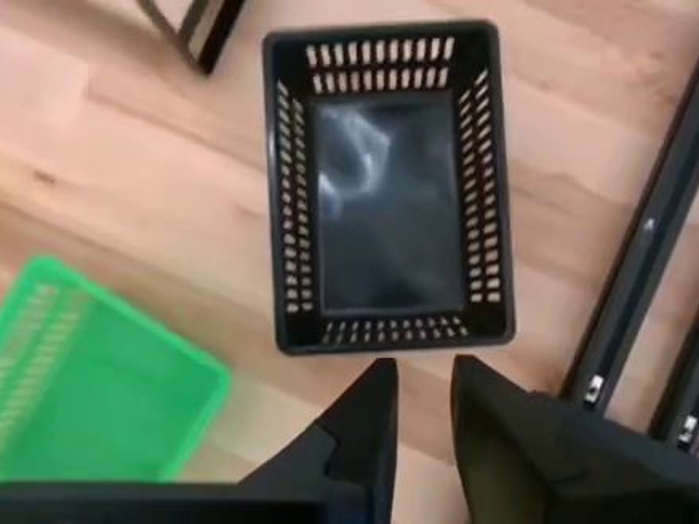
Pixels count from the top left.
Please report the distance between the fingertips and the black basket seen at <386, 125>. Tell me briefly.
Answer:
About 8.8 inches straight-line.
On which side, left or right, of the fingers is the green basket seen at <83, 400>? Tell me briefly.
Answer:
left
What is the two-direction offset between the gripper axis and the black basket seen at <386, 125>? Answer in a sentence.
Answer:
Move 0.3 inches left and 1.6 inches up.
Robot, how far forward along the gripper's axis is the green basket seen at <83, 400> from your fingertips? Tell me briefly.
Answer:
Approximately 6.4 inches.
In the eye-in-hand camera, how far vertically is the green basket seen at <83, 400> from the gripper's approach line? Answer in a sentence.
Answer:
Jog 4.3 inches down.
